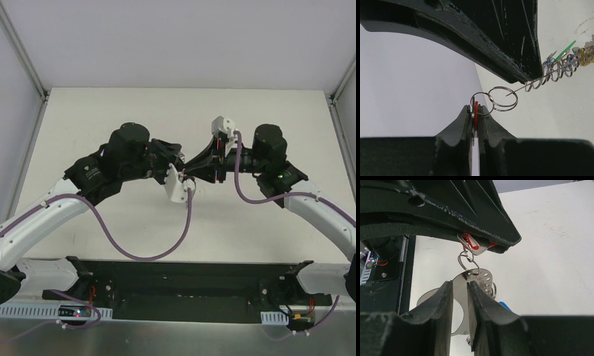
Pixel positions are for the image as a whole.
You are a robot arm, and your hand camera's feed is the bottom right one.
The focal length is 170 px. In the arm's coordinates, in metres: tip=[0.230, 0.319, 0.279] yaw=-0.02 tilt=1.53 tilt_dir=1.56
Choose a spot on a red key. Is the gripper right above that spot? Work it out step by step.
Red key: at (469, 242)
Where the gripper would land: (472, 345)
Error right in the picture ≈ 0.014 m
Error up in the picture ≈ 0.012 m
Picture right, in the arm's axes = (cos(yaw), sin(yaw)) = (cos(-0.02), sin(-0.02)) = (1.000, -0.020)
Picture up, in the arm's axes = (-sin(yaw), cos(yaw)) = (0.020, 1.000)
Move = error right × picture right + error up × picture up = 0.014 × (1.000, -0.020) + 0.012 × (0.020, 1.000) = (0.014, 0.012) m
New position = tip + move = (0.230, 0.319) + (0.014, 0.012) = (0.244, 0.331) m
Distance to move = √(0.014² + 0.012²) = 0.018 m
Lined up (within 0.02 m)? 0.018 < 0.02, so yes
